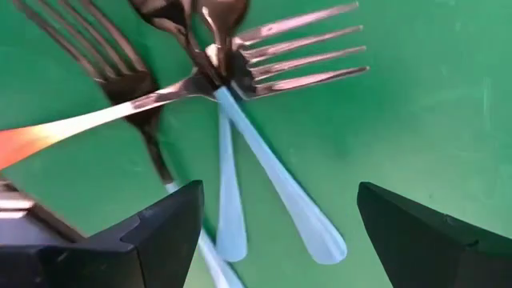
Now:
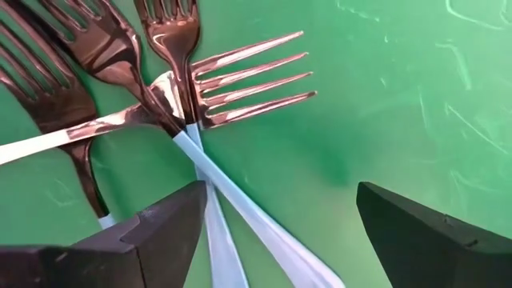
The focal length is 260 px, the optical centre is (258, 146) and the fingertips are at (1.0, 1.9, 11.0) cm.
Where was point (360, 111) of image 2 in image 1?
[414, 100]
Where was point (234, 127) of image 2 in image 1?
[279, 97]
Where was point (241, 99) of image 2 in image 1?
[287, 71]
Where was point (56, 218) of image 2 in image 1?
[131, 179]
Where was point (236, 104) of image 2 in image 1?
[282, 75]
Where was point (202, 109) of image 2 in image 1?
[249, 79]
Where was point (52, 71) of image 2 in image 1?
[120, 56]
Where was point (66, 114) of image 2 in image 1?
[131, 92]
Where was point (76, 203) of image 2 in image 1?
[146, 169]
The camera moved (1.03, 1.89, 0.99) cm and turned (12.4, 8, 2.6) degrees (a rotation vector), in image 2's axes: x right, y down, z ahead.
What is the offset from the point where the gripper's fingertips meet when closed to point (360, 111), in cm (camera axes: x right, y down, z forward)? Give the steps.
Match in image 1: (414, 100)
Lens distortion: small
With the camera's turn undone = (414, 100) rotated by (-12.4, -8, -2.6) degrees = (365, 152)
Parallax in y = 152 − 111 = 41 px
Pixels from centre = 152 − 146 = 6 px
Depth = (focal length × move down − pixels from centre × move ahead) / parallax = (260 × 1.89 − 6 × 0.99) / 41 = (491.4 − 5.94) / 41 = 485.46 / 41 = 11.8 cm
Right of the camera = (x − centre x) × depth / focal length = (360 − 258) × 11.8 / 260 = 4.6 cm
Down from the camera = (y − centre y) × depth / focal length = (111 − 146) × 11.8 / 260 = -1.6 cm
From the fingertips = (right, down, depth) − fingertips = (4.6, -1.6, 11.8) − (1.0, 1.9, 11.0) = (3.6, -3.5, 0.8) cm
Would closing now pinch that exact spot? no
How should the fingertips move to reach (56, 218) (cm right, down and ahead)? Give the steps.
Match in image 1: (131, 179)
Lens distortion: small
With the camera's turn undone = (131, 179) rotated by (-12.4, -8, -2.6) degrees = (76, 252)
Parallax in y = 252 − 218 = 34 px
Pixels from centre = 252 − 146 = 106 px
Depth = (focal length × move down − pixels from centre × move ahead) / parallax = (260 × 1.89 − 106 × 0.99) / 34 = (491.4 − 104.94) / 34 = 386.46 / 34 = 11.4 cm
Right of the camera = (x − centre x) × depth / focal length = (56 − 258) × 11.4 / 260 = -8.9 cm
Down from the camera = (y − centre y) × depth / focal length = (218 − 146) × 11.4 / 260 = 3.2 cm
From the fingertips = (right, down, depth) − fingertips = (-8.9, 3.2, 11.4) − (1.0, 1.9, 11.0) = (-9.9, 1.3, 0.4) cm
Would closing now pinch that exact spot? no
